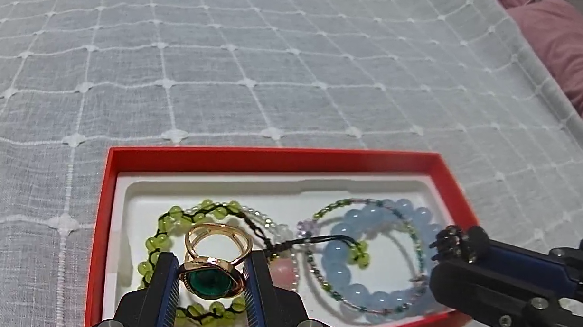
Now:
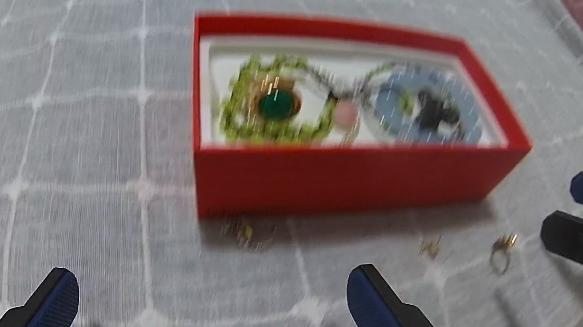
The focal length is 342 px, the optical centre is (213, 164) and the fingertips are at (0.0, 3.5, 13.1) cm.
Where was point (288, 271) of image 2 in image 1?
out of view
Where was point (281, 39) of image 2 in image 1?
[215, 174]
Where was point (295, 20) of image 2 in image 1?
[229, 151]
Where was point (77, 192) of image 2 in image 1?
out of view
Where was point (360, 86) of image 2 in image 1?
[304, 232]
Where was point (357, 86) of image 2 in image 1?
[301, 231]
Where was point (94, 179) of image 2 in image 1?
[9, 325]
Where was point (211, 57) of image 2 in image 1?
[128, 200]
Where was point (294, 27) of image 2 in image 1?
[228, 159]
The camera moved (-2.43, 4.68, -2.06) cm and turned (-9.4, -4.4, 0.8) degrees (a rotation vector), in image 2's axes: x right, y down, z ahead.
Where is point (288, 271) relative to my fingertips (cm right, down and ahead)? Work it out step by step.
Same point in image 1: out of view, so can't triangulate
Depth ≈ 14.5 cm
Right of the camera ≈ 3.3 cm
Down from the camera ≈ 4.8 cm
From the fingertips = (right, down, depth) - fingertips = (3.3, 4.8, 14.5) - (0.0, 3.5, 13.1) = (3.3, 1.3, 1.4) cm
Between the fingers? maybe
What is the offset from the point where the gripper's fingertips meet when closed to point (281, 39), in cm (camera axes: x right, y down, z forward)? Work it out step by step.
Same point in image 1: (215, 174)
Lens distortion: too large to triangulate
Depth ≈ 17.1 cm
Right of the camera ≈ 3.6 cm
Down from the camera ≈ -6.7 cm
From the fingertips = (right, down, depth) - fingertips = (3.6, -6.7, 17.1) - (0.0, 3.5, 13.1) = (3.6, -10.2, 4.0) cm
Between the fingers? no
